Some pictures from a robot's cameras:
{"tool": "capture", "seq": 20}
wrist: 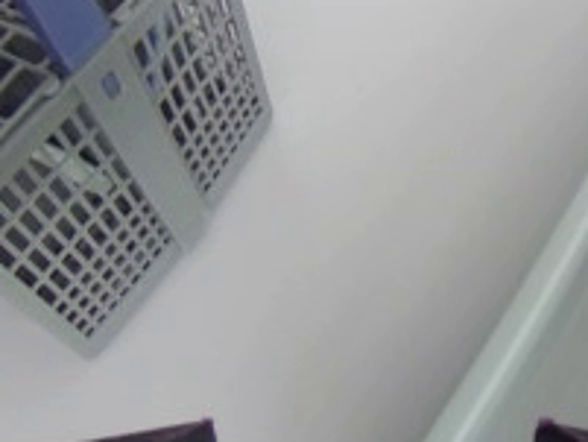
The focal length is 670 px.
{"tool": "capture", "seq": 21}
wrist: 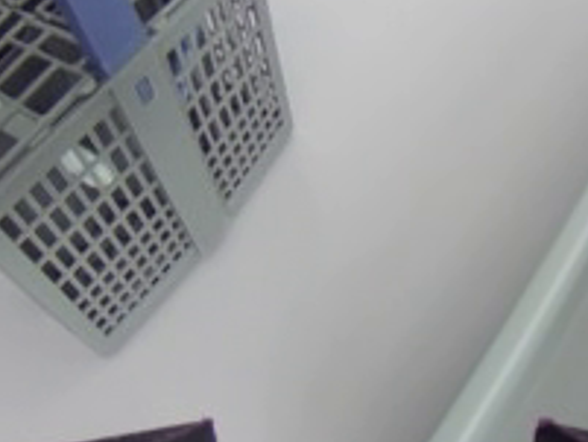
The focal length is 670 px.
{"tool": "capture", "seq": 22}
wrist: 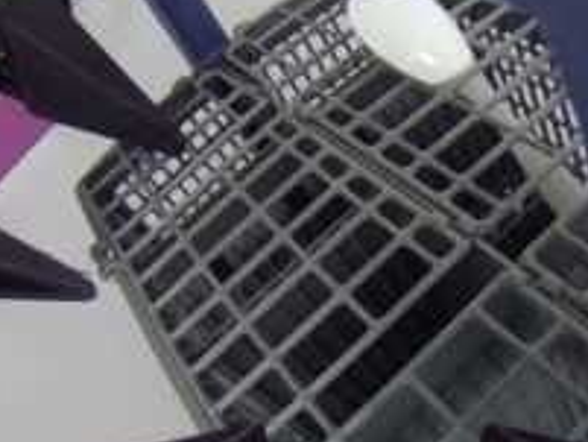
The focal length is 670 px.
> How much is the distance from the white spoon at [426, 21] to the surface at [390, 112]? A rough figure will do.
28 mm.
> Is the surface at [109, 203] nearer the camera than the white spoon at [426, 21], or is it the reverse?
The white spoon at [426, 21].
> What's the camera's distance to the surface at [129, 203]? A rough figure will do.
221 mm.
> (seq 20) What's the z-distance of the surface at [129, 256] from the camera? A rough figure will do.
252 mm.
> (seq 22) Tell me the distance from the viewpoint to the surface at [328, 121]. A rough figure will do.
194 mm.
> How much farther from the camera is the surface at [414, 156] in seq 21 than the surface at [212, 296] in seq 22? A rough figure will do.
135 mm.
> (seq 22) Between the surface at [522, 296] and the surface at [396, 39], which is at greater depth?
The surface at [396, 39].
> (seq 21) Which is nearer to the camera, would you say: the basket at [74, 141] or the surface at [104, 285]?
The basket at [74, 141].
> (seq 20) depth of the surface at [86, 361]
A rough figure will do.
273 mm.
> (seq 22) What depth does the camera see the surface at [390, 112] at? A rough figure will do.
186 mm.
